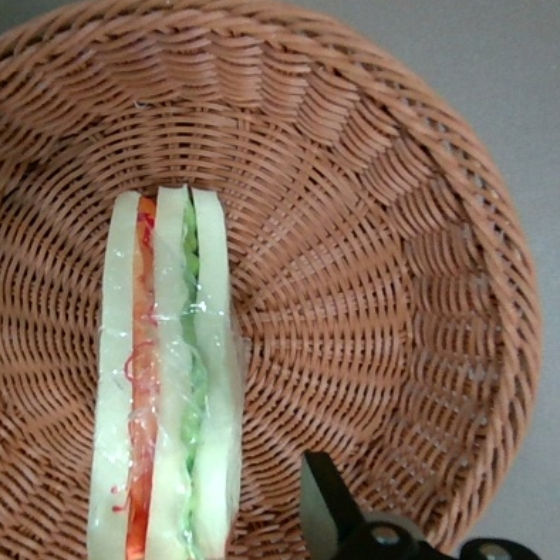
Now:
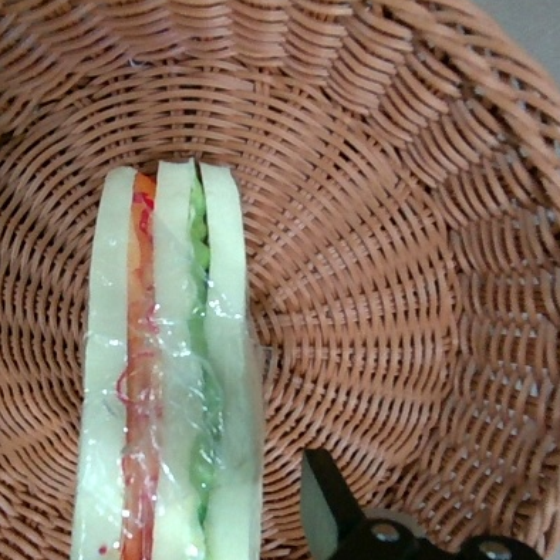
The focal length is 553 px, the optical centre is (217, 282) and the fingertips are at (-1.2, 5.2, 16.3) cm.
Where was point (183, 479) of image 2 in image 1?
[175, 437]
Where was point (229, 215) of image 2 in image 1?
[215, 230]
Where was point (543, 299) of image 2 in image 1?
[473, 298]
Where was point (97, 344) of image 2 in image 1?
[109, 335]
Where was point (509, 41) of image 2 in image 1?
[434, 94]
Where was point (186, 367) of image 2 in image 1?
[179, 353]
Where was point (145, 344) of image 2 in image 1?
[147, 335]
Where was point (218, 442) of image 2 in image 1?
[203, 411]
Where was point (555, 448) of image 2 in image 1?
[485, 421]
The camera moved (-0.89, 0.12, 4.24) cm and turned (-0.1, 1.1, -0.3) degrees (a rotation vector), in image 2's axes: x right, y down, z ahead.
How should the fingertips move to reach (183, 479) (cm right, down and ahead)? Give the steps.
Match in image 1: (175, 437)
Lens distortion: small
Corrected for the turn = (175, 437) rotated by (0.1, -1.1, 0.3) degrees = (164, 436)
Shift in y = 436 - 479 = -43 px
Pixels from centre = 436 - 282 = 154 px
Depth = (focal length × move down - pixels from centre × move ahead) / shift = (553 × 0.12 - 154 × 4.24) / (-43) = (66.36 - 652.96) / (-43) = -586.6 / (-43) = 13.6 cm
Right of the camera = (x - centre x) × depth / focal length = (183 - 217) × 13.6 / 553 = -0.8 cm
Down from the camera = (y - centre y) × depth / focal length = (479 - 282) × 13.6 / 553 = 4.8 cm
Offset = (right, down, depth) - fingertips = (-0.8, 4.8, 13.6) - (-1.2, 5.2, 16.3) = (0.4, -0.4, -2.7) cm
Would the fingertips close on that exact spot? maybe
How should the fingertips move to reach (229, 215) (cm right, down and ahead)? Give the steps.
Match in image 1: (215, 230)
Lens distortion: small
Corrected for the turn = (215, 230) rotated by (0.1, -1.1, 0.3) degrees = (205, 229)
Shift in x = 205 - 229 = -24 px
Pixels from centre = 205 - 217 = -12 px
Depth = (focal length × move right - pixels from centre × move ahead) / shift = (553 × (-0.89) - (-12) × 4.24) / (-24) = (-492.17 - (-50.88)) / (-24) = -441.29 / (-24) = 18.4 cm
Right of the camera = (x - centre x) × depth / focal length = (229 - 217) × 18.4 / 553 = 0.4 cm
Down from the camera = (y - centre y) × depth / focal length = (215 - 282) × 18.4 / 553 = -2.2 cm
Offset = (right, down, depth) - fingertips = (0.4, -2.2, 18.4) - (-1.2, 5.2, 16.3) = (1.6, -7.4, 2.1) cm
Would the fingertips close on that exact spot? no
